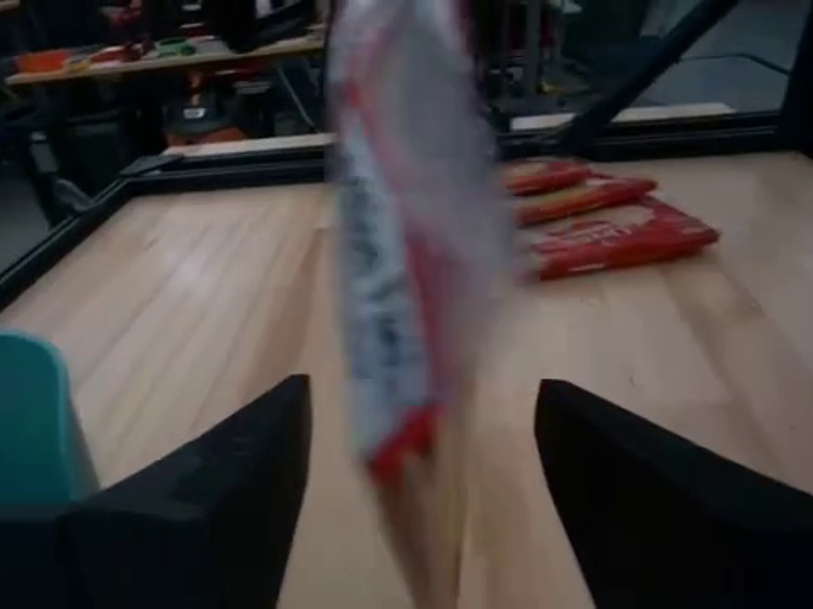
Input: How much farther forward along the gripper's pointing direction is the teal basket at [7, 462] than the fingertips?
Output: That'd be 3.9 inches.
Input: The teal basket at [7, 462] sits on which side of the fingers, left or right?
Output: Pretty sure it's left.
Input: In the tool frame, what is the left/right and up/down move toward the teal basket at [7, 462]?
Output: The gripper should go 6.7 inches to the left and 3.3 inches down.
